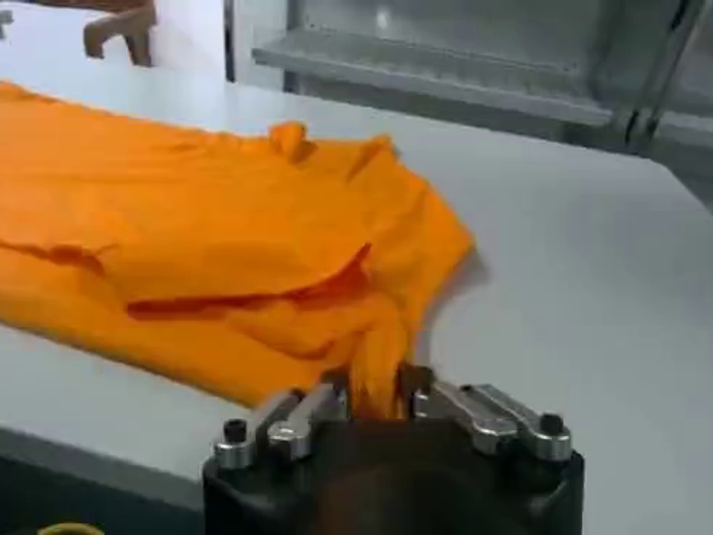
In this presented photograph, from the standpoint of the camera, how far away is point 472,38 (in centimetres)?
144.7

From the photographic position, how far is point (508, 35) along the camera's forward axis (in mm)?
1422

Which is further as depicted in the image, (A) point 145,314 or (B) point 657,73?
(B) point 657,73

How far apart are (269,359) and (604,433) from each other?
182 mm

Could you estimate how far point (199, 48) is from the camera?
6.254ft

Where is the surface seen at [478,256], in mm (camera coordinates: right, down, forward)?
(98, -9, 383)

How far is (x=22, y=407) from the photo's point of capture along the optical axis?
22.7cm

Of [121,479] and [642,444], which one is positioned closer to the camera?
[121,479]

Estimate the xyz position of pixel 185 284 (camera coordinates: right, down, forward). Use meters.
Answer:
(-0.104, 0.010, 0.295)

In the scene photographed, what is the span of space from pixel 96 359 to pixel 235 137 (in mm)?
320

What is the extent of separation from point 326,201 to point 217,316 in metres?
0.166

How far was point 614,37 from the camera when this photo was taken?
51.21 inches

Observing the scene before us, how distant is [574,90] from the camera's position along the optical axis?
129.2cm

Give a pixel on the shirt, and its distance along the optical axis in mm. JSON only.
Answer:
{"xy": [172, 218], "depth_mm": 366}

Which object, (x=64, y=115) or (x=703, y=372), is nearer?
(x=703, y=372)

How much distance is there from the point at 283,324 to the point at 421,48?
55.20 inches

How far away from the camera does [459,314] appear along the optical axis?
0.319 m

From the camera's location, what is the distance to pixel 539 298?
34.5cm
